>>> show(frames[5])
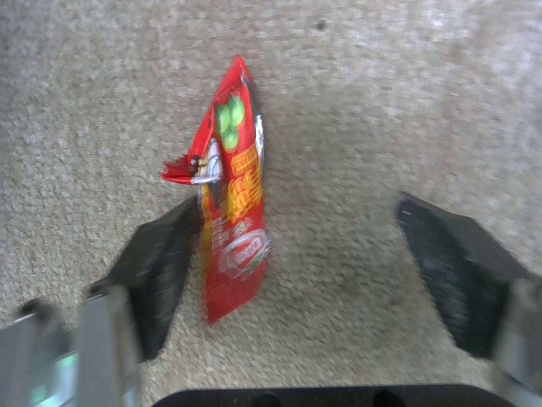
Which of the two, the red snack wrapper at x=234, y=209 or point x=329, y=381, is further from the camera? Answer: Point x=329, y=381
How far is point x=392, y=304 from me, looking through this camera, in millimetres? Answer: Approx. 133 millimetres
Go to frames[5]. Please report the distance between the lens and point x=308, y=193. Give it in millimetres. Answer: Approx. 126 millimetres
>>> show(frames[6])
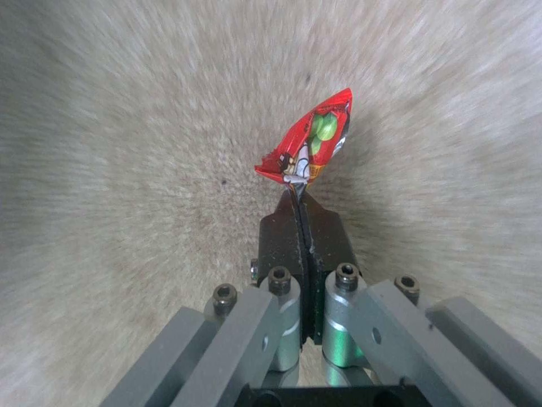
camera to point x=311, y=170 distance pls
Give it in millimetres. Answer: Approx. 129 millimetres
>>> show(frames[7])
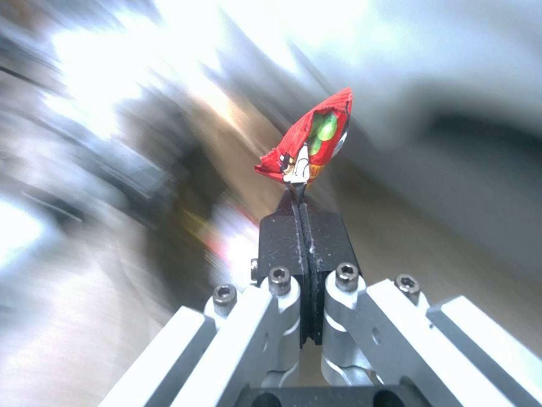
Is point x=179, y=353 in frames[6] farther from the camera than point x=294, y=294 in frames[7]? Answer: No
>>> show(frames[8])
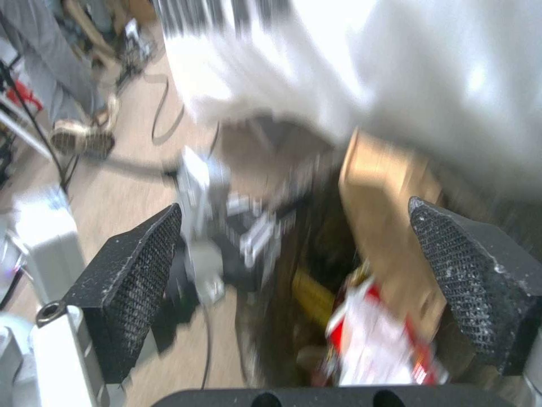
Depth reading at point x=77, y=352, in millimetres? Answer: Approx. 63 millimetres
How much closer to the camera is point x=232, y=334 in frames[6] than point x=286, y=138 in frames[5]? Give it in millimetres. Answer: 52 millimetres
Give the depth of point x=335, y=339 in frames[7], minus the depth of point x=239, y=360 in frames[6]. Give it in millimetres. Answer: 33 millimetres
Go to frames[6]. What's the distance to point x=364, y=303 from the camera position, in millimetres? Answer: Approx. 82 millimetres
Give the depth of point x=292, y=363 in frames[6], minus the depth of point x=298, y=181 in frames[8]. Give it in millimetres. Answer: -199 millimetres
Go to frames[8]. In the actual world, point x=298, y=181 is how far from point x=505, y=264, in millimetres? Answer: Approx. 225 millimetres
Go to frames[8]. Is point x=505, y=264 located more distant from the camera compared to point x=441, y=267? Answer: No
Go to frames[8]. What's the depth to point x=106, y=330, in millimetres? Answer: Approx. 72 millimetres
